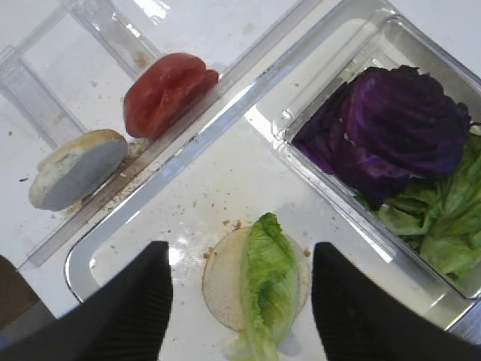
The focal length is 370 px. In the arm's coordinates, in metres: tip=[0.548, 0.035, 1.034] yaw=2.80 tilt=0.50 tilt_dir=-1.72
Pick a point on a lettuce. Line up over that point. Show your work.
Lettuce: pixel (269, 272)
Where the gripper would land: (262, 236)
Gap right in the image ~ 0.006 m
Gap up in the image ~ -0.026 m
Image right, in the arm's axes = (cos(yaw), sin(yaw)) = (cos(2.80), sin(2.80)) = (-0.942, 0.335)
Image up, in the arm's axes = (-sin(yaw), cos(yaw)) = (-0.335, -0.942)
Move = gap right * image right + gap up * image up = 0.006 * (-0.942, 0.335) + (-0.026) * (-0.335, -0.942) = (0.003, 0.027) m
Goal = tip + move = (0.548, 0.035) + (0.003, 0.027) = (0.551, 0.062) m
Distance to move = sqrt(0.003**2 + 0.027**2) = 0.027 m
Lined up before the move (within 0.02 m)? 0.027 >= 0.02, so no
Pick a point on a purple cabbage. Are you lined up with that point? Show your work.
Purple cabbage: pixel (388, 129)
Where the gripper would land: (262, 236)
Gap right in the image ~ 0.098 m
Gap up in the image ~ 0.084 m
Image right, in the arm's axes = (cos(yaw), sin(yaw)) = (cos(2.80), sin(2.80)) = (-0.942, 0.335)
Image up, in the arm's axes = (-sin(yaw), cos(yaw)) = (-0.335, -0.942)
Move = gap right * image right + gap up * image up = 0.098 * (-0.942, 0.335) + 0.084 * (-0.335, -0.942) = (-0.120, -0.046) m
Goal = tip + move = (0.548, 0.035) + (-0.120, -0.046) = (0.428, -0.011) m
Distance to move = sqrt((-0.120)**2 + (-0.046)**2) = 0.129 m
Lined up (within 0.02 m)? 0.129 >= 0.02, so no
